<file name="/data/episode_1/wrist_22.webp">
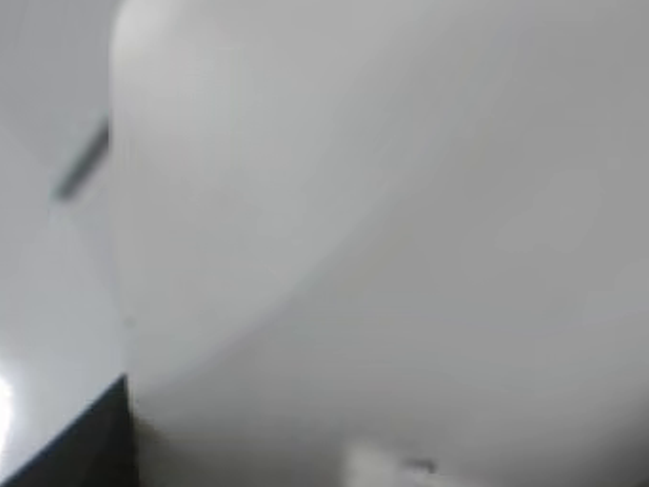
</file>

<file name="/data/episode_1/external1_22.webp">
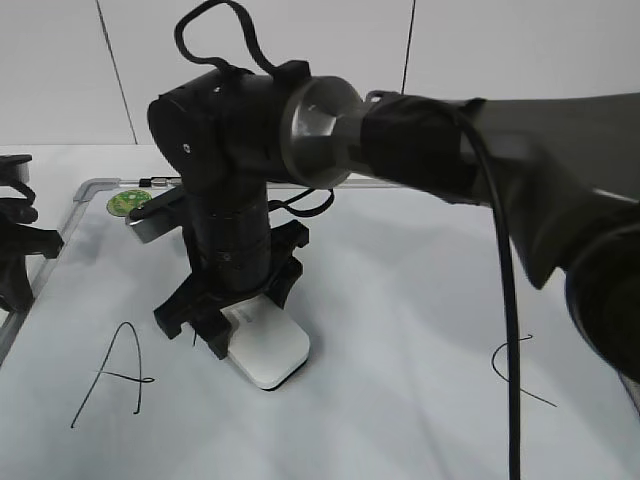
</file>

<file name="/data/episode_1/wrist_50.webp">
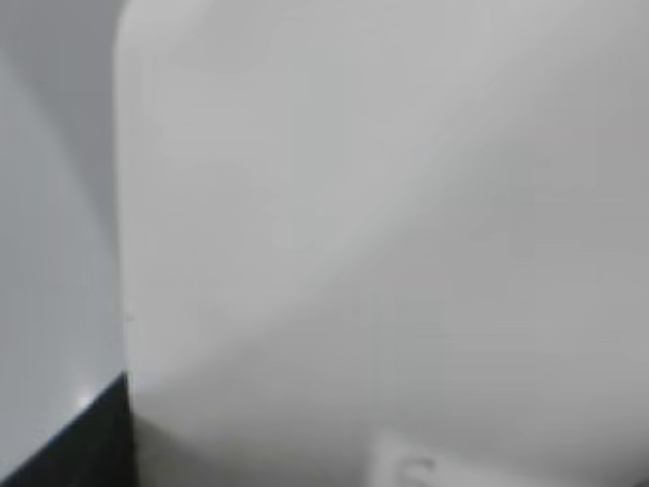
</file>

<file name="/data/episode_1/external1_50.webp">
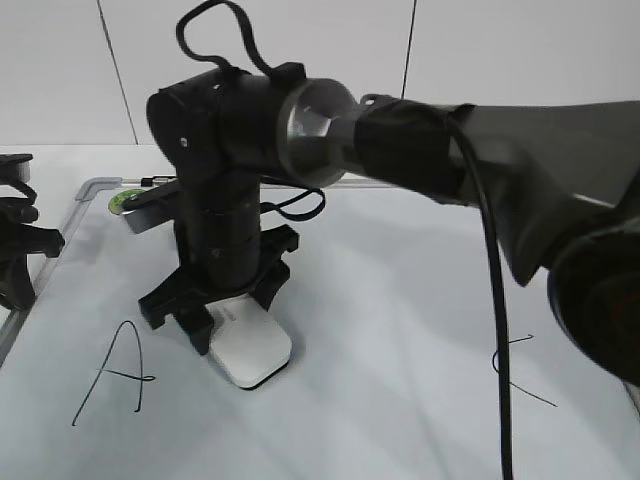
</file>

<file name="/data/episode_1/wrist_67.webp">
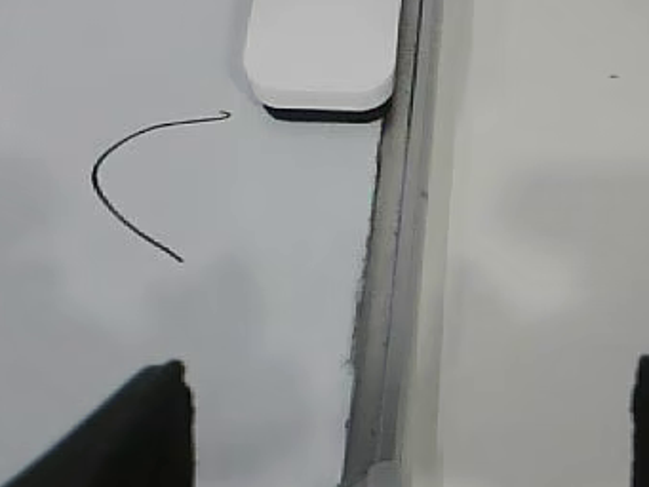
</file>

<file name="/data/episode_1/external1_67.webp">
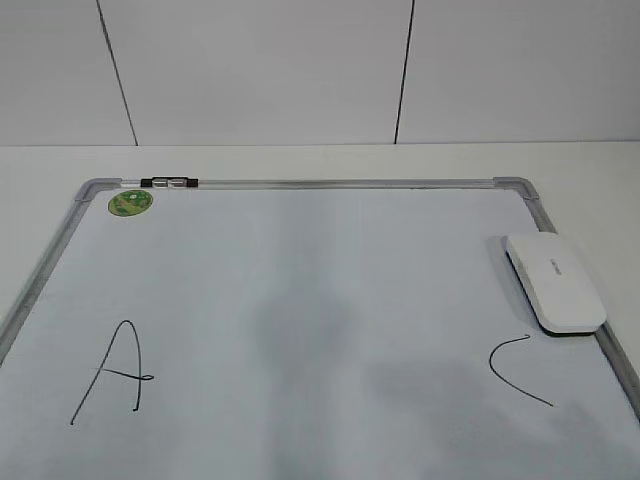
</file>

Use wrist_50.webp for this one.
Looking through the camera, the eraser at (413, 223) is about 92mm away.
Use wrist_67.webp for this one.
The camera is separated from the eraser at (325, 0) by 384mm.
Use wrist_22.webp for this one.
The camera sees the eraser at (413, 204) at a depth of 92mm.
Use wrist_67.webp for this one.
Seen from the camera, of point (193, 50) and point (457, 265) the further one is point (193, 50).
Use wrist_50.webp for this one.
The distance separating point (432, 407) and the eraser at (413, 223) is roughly 20mm.
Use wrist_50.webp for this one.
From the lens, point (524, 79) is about 88mm away.
